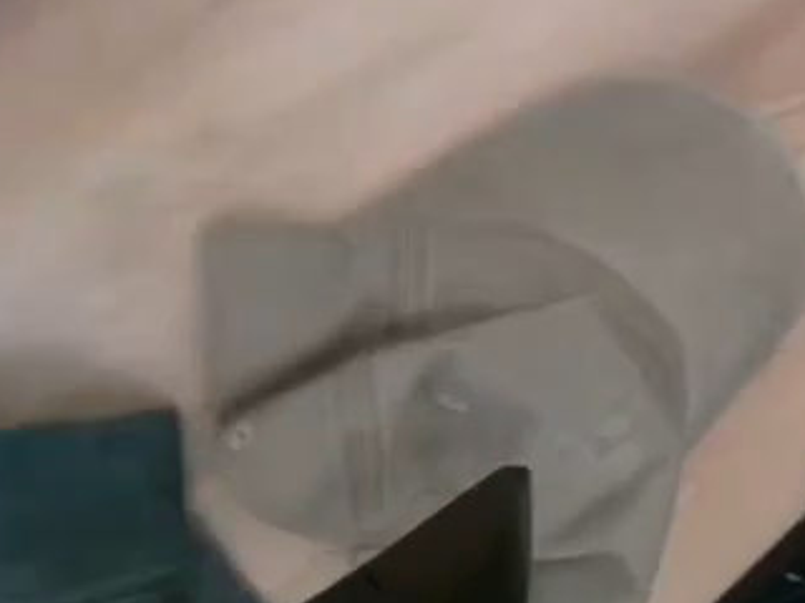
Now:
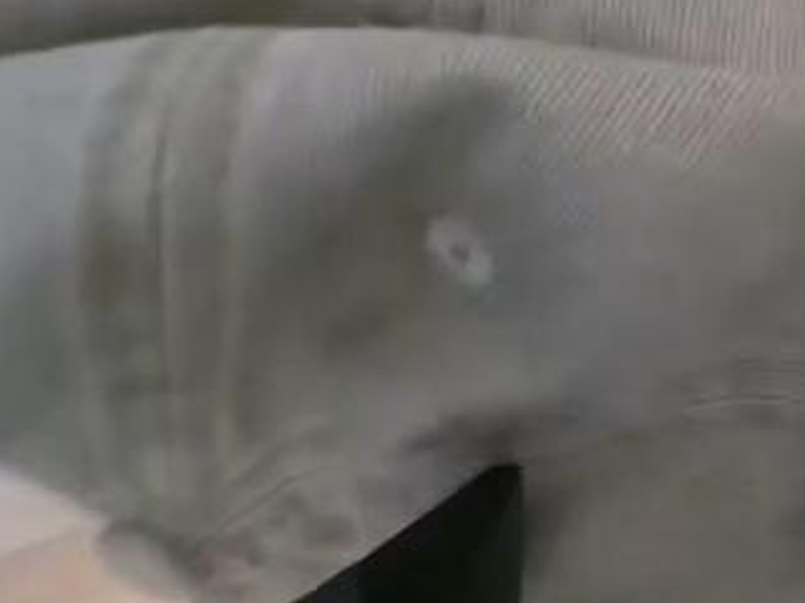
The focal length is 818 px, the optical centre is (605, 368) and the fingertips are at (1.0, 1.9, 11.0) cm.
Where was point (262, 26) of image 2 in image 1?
[365, 352]
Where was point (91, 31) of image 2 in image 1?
[308, 369]
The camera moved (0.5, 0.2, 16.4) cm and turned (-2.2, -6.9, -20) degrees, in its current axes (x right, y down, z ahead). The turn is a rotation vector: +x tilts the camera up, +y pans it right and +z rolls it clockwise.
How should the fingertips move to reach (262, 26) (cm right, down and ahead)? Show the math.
In image 1: (365, 352)
Lens distortion: small
Corrected for the turn = (365, 352) rotated by (2.2, 6.9, 20) degrees = (491, 259)
Parallax in y = 259 - 26 = 233 px
Pixels from centre = 259 - 368 = -109 px
Depth = (focal length * move down - pixels from centre * move ahead) / parallax = (818 * 0.2 - (-109) * 16.4) / 233 = (163.6 - (-1787.6)) / 233 = 1951.2 / 233 = 8.4 cm
Right of the camera = (x - centre x) * depth / focal length = (262 - 605) * 8.4 / 818 = -3.5 cm
Down from the camera = (y - centre y) * depth / focal length = (26 - 368) * 8.4 / 818 = -3.5 cm
From the fingertips = (right, down, depth) - fingertips = (-3.5, -3.5, 8.4) - (1.0, 1.9, 11.0) = (-4.5, -5.4, -2.6) cm
Is that point where the fingertips would close? no
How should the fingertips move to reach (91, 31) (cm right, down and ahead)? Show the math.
In image 1: (308, 369)
Lens distortion: small
Corrected for the turn = (308, 369) rotated by (2.2, 6.9, 20) degrees = (435, 257)
Parallax in x = 435 - 91 = 344 px
Pixels from centre = 435 - 605 = -170 px
Depth = (focal length * move right - pixels from centre * move ahead) / parallax = (818 * 0.5 - (-170) * 16.4) / 344 = (409 - (-2788)) / 344 = 3197 / 344 = 9.3 cm
Right of the camera = (x - centre x) * depth / focal length = (91 - 605) * 9.3 / 818 = -5.8 cm
Down from the camera = (y - centre y) * depth / focal length = (31 - 368) * 9.3 / 818 = -3.8 cm
From the fingertips = (right, down, depth) - fingertips = (-5.8, -3.8, 9.3) - (1.0, 1.9, 11.0) = (-6.8, -5.7, -1.7) cm
Is that point where the fingertips would close? no
